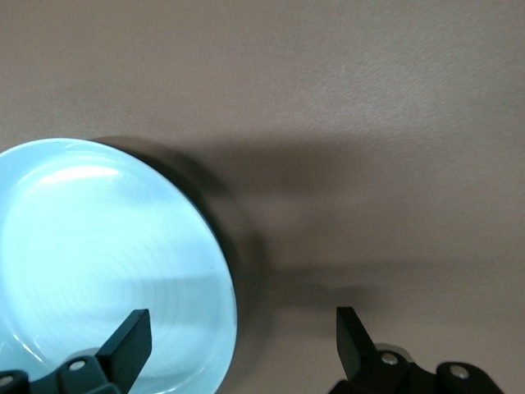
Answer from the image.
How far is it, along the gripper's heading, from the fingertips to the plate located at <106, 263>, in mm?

Around 38 mm to go.

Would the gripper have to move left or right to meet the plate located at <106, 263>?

I'm going with left.

